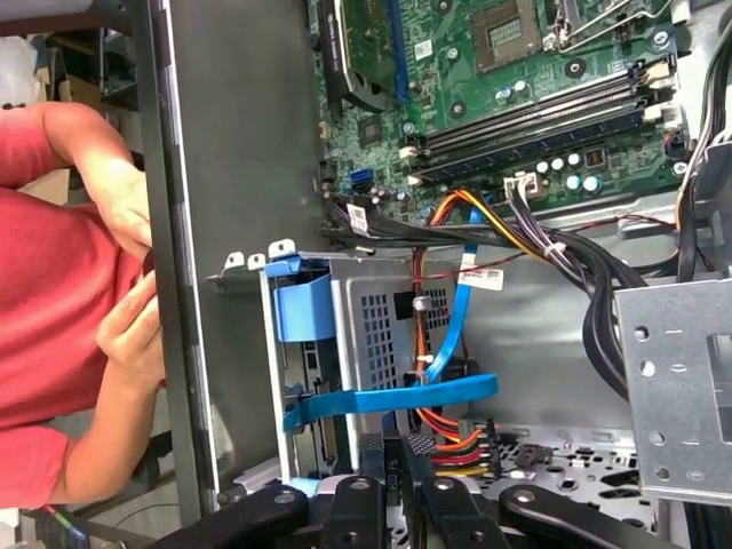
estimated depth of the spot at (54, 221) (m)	0.668
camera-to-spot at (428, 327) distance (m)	0.280
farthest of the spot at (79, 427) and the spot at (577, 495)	spot at (79, 427)
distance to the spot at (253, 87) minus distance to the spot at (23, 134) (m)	-0.311
